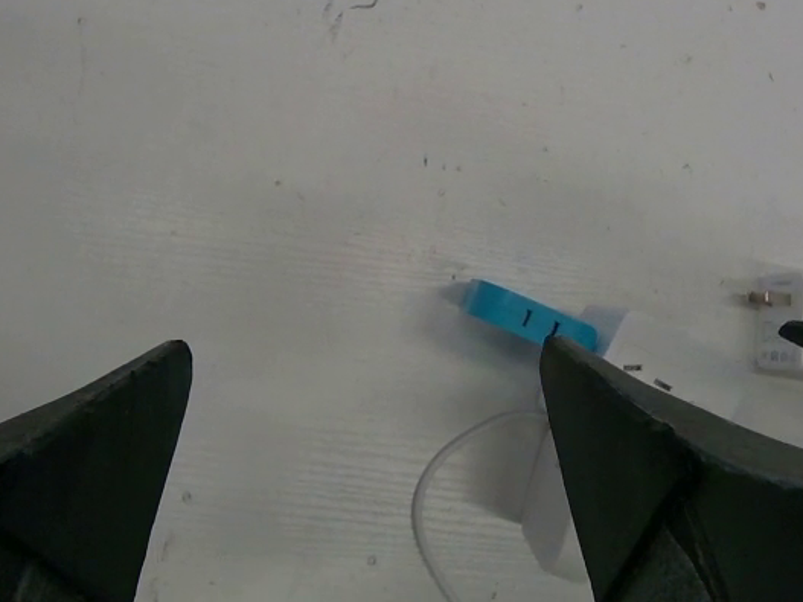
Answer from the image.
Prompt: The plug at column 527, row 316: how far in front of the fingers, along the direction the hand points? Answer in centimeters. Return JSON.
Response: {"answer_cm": 6.3}

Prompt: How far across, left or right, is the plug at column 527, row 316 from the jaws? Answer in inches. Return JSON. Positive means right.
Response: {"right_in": 2.4}

